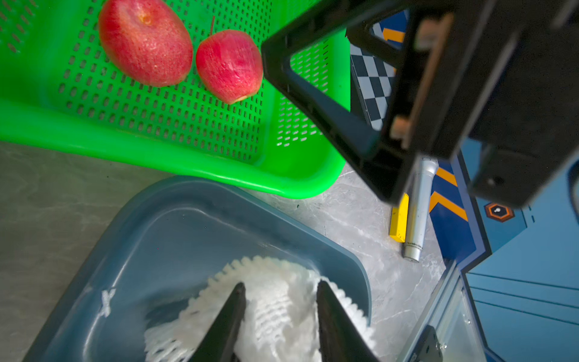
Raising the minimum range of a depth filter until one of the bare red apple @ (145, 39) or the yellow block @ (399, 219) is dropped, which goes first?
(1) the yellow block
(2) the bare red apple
2
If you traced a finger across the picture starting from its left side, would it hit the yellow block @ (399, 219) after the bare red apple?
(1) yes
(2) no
1
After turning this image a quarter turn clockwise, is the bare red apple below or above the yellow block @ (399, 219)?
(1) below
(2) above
2
